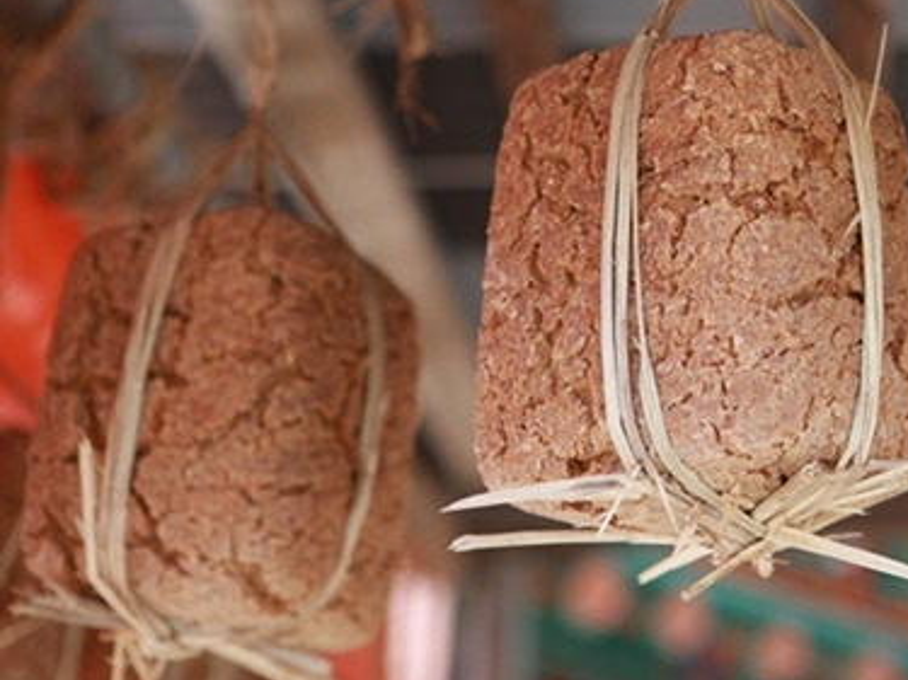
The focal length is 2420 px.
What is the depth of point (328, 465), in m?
0.979
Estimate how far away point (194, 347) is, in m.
0.972
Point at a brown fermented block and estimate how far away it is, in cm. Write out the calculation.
Location: (696, 269)
Opposite edges: (550, 516), (817, 66)
Size in pixels = √((817 - 550)² + (516 - 66)²) = 523 px
Real size ≈ 19.0 cm
Depth = focal length × real size / size in pixels = 2420 × 19.0 / 523 = 87.9 cm
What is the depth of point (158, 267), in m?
0.978
